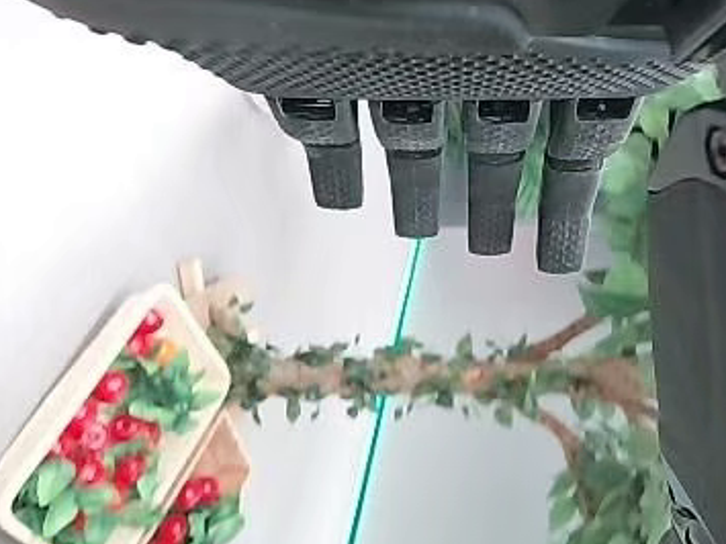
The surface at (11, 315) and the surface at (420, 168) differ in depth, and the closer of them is the surface at (420, 168).
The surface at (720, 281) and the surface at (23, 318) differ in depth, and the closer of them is the surface at (720, 281).
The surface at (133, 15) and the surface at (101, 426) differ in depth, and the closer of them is the surface at (133, 15).
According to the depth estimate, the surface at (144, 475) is 1221 mm from the camera.
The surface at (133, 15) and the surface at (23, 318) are 1136 mm apart.
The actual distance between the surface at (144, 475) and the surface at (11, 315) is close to 378 mm.
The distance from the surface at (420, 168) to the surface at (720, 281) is 96 mm.
